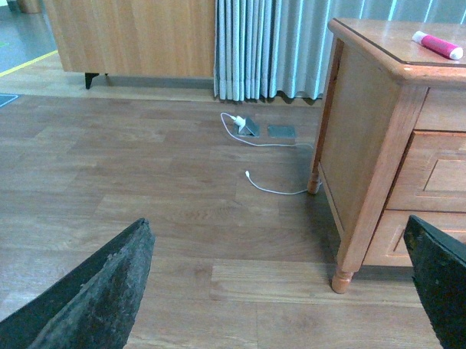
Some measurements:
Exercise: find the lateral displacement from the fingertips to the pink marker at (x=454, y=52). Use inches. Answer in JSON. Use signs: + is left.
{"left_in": -10.6}
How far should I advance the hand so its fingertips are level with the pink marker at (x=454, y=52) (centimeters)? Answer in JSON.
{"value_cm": 34.9}
